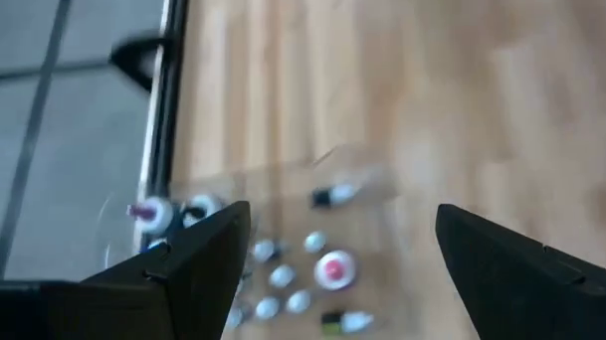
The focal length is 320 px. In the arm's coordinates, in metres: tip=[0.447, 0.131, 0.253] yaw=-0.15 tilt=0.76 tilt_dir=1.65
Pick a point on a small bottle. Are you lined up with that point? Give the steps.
Small bottle: pixel (339, 321)
Going straight down, the gripper lands at: (381, 270)
Gap right in the image ≈ -0.043 m
Gap up in the image ≈ -0.048 m
Image right, in the arm's axes = (cos(yaw), sin(yaw)) = (cos(-0.15), sin(-0.15)) = (0.989, -0.149)
Image up, in the arm's axes = (-sin(yaw), cos(yaw)) = (0.149, 0.989)
Move = gap right · image right + gap up · image up = -0.043 · (0.989, -0.149) + (-0.048) · (0.149, 0.989) = (-0.050, -0.041) m
New position = tip + move = (0.447, 0.131) + (-0.050, -0.041) = (0.397, 0.090) m
Length of the move = √((-0.050)² + (-0.041)²) = 0.065 m
Lined up (within 0.02 m)? 0.065 ≥ 0.02, so no
